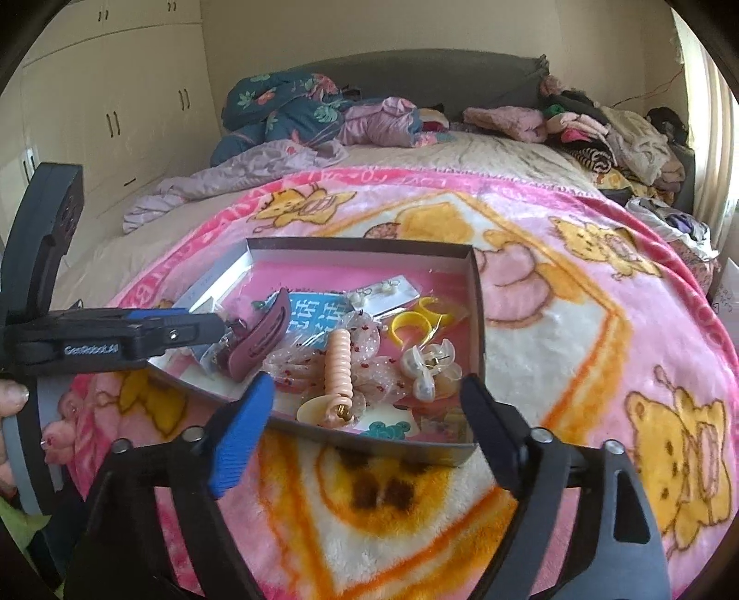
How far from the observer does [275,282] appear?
1.107 feet

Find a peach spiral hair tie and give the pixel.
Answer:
[339,374]

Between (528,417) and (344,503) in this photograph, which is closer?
(344,503)

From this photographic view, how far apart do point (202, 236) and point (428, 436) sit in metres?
0.516

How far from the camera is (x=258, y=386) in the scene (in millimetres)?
98

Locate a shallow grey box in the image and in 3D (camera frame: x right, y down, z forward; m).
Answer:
(478, 295), at (0.098, -0.007, 0.236)

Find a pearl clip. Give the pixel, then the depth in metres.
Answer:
[426,364], 0.192 metres

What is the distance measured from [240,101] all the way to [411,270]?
4.466ft

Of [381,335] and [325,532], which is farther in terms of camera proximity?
[381,335]

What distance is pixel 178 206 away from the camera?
0.845 metres

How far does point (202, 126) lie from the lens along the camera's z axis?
2.008m

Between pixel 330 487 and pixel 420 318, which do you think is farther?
pixel 420 318

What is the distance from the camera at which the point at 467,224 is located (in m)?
0.416

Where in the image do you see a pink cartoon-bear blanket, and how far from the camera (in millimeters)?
(578, 323), 233 millimeters

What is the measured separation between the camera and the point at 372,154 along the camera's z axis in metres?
0.963

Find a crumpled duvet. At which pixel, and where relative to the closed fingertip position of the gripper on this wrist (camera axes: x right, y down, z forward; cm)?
(287, 111), offset (-36.6, -92.0, 91.7)

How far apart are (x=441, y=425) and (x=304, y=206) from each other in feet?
1.584

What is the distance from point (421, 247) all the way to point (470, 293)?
81 millimetres

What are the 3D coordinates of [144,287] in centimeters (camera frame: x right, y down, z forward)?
(-38.5, -2.8, 38.2)

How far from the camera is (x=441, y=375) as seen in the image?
186 millimetres

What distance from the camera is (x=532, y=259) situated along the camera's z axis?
32.6 centimetres

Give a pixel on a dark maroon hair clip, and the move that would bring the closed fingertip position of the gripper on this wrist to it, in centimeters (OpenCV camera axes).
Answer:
(258, 342), offset (-9.5, -0.3, 10.4)

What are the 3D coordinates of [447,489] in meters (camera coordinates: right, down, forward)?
(0.052, 0.120, 0.149)
